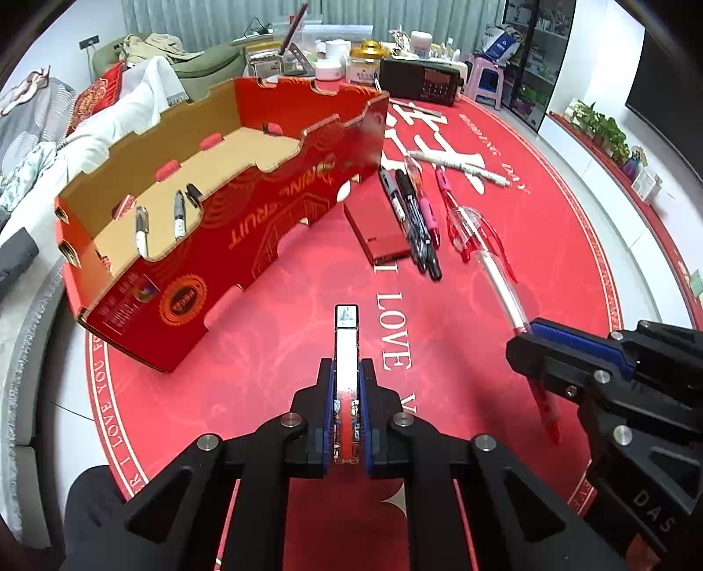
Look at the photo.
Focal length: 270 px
Quick one: the point at <257, 407> or the point at <298, 247>, which is farther out from the camera? Answer: The point at <298, 247>.
Depth-wise, the point at <219, 326> or the point at <447, 432>: which comes first? Answer: The point at <447, 432>.
How far is the point at <389, 229> from where the picture was taken (meters)? Answer: 0.210 m.
From where this photo was taken, how far away is the point at <227, 380> (meters)? Answer: 0.158 m.
I'd like the distance from the camera to the point at <301, 518>. [meters] Answer: 0.117 m.
Can you measure the point at <389, 229> to the point at <301, 518> (meters)? Answer: 0.214 m.
